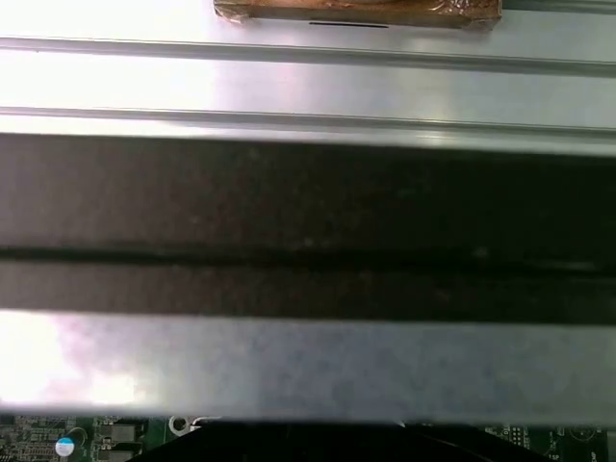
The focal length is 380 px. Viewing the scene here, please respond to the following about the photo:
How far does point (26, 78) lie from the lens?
20.6 centimetres

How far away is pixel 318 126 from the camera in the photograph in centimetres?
21.0

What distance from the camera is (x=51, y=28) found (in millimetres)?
208

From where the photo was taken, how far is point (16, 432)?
0.163 metres

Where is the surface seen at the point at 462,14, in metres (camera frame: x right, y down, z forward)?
(0.086, -0.121, 0.207)

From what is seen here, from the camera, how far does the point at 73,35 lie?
0.208m

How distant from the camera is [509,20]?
0.713 feet

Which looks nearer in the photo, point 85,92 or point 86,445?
point 86,445

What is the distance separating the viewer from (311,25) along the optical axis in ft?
0.697

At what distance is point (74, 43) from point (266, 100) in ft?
0.362

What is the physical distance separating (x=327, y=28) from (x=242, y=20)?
48 millimetres

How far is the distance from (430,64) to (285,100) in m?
0.085

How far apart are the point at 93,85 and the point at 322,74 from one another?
12.6cm

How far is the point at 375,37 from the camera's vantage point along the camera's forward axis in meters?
0.213

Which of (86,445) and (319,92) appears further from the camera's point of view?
(319,92)

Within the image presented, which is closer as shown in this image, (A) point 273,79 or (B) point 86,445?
(B) point 86,445

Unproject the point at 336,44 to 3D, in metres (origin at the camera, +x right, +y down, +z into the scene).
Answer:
(0.017, -0.106, 0.212)
